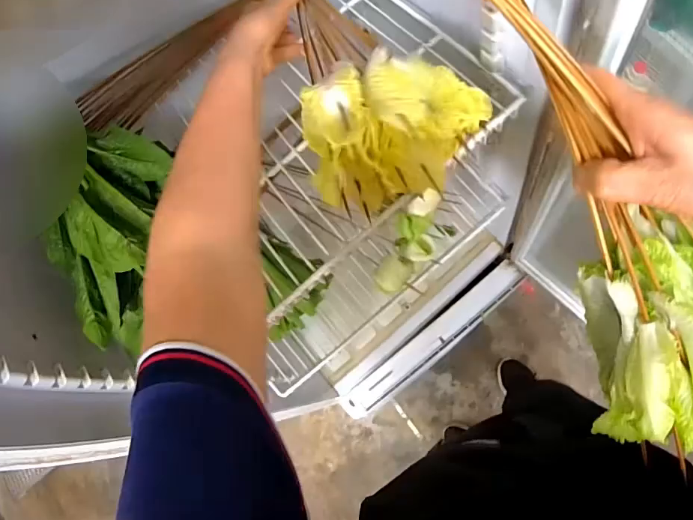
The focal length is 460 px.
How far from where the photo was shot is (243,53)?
1.122 feet

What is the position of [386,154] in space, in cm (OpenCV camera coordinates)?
(3.3, -8.7, 37.7)

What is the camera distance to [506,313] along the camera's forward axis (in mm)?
1377

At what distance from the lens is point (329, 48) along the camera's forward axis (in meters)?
0.46

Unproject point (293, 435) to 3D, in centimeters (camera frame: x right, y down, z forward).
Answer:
(-19.0, 57.4, 143.3)

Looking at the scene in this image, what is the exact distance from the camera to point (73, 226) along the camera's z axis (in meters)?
0.33

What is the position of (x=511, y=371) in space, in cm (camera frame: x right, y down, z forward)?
(48.5, 34.8, 130.5)

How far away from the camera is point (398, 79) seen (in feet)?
1.17

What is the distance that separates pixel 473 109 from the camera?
13.89 inches

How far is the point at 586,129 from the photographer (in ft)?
0.75

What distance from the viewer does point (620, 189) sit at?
200mm

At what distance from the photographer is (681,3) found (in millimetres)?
897
